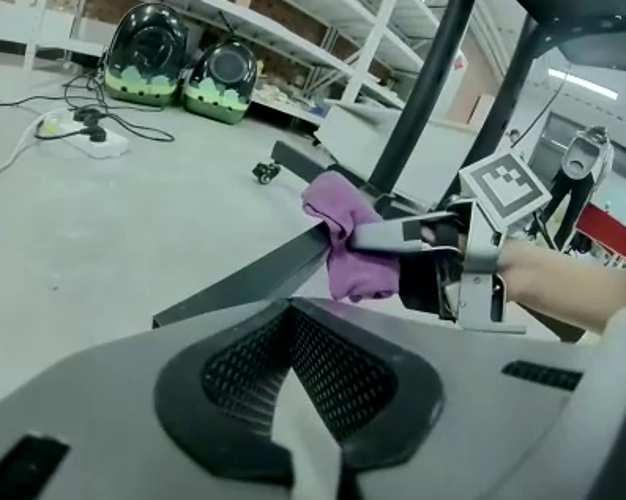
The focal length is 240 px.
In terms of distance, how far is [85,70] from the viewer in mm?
676

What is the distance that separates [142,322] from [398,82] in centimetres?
294.7

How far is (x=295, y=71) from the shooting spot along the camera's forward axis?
173.6 cm

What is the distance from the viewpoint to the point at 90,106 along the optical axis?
0.476 meters

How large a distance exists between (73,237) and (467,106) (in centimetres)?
522.6

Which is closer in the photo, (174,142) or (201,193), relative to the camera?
(201,193)

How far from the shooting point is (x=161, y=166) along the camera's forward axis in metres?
0.429

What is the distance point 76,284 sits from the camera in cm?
18.1

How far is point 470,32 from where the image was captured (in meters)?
2.421

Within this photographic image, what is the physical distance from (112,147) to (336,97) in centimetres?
223.1

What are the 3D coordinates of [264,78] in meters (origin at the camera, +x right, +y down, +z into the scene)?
(-0.347, -1.263, 1.433)

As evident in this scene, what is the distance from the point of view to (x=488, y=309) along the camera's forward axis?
18.7 cm

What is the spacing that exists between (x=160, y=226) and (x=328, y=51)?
225.2 centimetres

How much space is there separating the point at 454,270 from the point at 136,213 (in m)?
0.406

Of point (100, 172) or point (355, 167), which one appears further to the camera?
point (355, 167)

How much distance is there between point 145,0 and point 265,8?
940mm

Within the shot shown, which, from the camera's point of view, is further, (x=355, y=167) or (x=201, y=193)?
(x=355, y=167)

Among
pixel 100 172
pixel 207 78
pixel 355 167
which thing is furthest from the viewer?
pixel 355 167

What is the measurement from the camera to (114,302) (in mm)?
196

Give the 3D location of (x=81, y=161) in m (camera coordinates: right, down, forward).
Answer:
(-0.431, -0.137, 0.301)

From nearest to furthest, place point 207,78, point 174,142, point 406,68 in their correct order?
point 174,142, point 207,78, point 406,68

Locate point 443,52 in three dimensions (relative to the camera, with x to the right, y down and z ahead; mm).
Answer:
(239, -315, 293)

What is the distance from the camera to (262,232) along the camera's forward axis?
0.419 m
